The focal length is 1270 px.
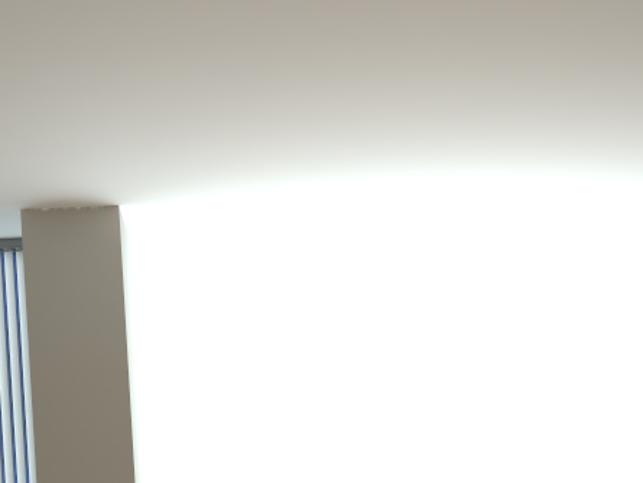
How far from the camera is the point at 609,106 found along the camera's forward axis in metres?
6.64

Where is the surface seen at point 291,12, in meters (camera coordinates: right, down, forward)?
(-0.12, -0.86, 5.16)

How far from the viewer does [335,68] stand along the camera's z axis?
5829mm

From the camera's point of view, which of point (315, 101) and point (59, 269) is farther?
point (59, 269)

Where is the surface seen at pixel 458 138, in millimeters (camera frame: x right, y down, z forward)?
(733, -535, 7051)

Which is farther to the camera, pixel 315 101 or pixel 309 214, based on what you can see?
pixel 309 214

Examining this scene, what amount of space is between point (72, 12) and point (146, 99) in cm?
109

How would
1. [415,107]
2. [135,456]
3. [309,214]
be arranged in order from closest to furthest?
[415,107] → [135,456] → [309,214]

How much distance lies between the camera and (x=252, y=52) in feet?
18.3

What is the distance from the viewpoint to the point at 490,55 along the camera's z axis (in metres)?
5.78

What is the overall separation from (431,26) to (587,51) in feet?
2.71

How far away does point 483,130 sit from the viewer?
694 centimetres

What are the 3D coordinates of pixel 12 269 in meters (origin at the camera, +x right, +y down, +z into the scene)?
(-2.13, 0.20, 8.90)

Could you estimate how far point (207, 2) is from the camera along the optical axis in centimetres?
501

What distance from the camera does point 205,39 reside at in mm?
5388

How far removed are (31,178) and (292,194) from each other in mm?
1629

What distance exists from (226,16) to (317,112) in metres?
1.35

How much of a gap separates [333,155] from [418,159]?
1.72 ft

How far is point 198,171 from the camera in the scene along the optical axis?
24.3 feet

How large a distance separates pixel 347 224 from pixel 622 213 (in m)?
1.96

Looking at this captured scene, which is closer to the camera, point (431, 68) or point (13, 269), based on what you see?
point (431, 68)

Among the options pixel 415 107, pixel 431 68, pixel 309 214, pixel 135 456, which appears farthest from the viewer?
pixel 309 214

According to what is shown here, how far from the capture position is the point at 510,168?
25.5ft
